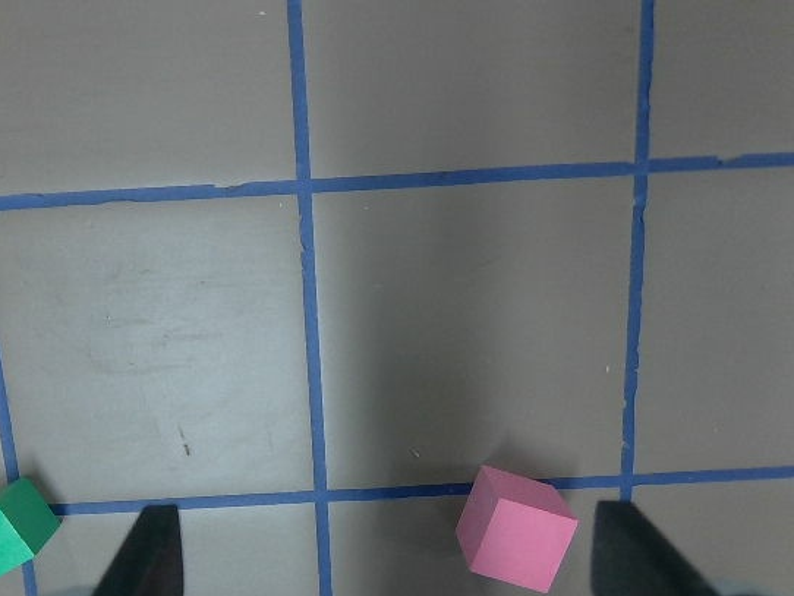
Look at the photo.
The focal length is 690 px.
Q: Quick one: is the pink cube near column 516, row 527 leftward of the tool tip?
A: no
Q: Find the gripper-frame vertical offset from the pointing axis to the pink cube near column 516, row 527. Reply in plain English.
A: The up/down offset of the pink cube near column 516, row 527 from the tool axis, in gripper coordinates, is 0.146 m down.
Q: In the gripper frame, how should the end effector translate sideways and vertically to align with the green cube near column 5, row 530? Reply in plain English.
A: The sideways and vertical offset from the gripper's axis to the green cube near column 5, row 530 is 0.251 m left and 0.153 m down.
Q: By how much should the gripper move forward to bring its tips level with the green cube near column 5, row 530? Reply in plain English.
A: Moving straight along its axis, the tool tip reaches the level of the green cube near column 5, row 530 after 0.290 m.
